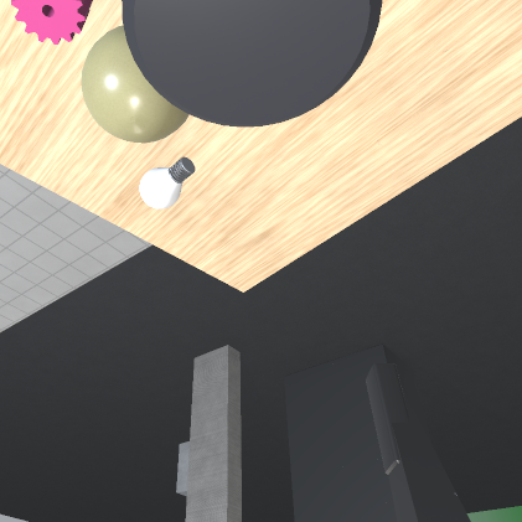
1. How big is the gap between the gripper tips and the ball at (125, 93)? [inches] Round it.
roughly 6 in
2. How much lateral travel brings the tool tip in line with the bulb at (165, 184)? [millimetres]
16 mm to the left
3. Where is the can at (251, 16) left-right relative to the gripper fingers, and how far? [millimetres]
21 mm to the right
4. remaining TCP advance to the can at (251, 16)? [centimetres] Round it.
roughly 8 cm
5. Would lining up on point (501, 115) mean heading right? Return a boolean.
true
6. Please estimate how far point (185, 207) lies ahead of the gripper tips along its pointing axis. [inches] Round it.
roughly 8 in
